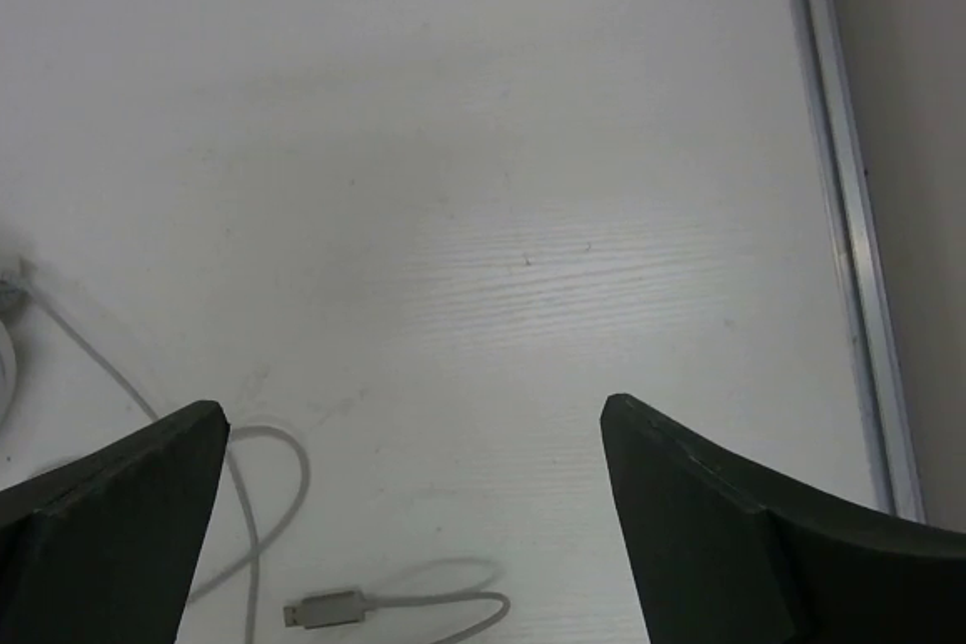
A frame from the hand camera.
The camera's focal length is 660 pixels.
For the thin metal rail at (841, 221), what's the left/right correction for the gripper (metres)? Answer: right: 0.250 metres
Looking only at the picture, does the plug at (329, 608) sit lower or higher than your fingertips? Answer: lower
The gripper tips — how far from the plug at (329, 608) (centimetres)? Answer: about 28.4 centimetres
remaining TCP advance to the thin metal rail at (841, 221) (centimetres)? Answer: about 21.7 centimetres
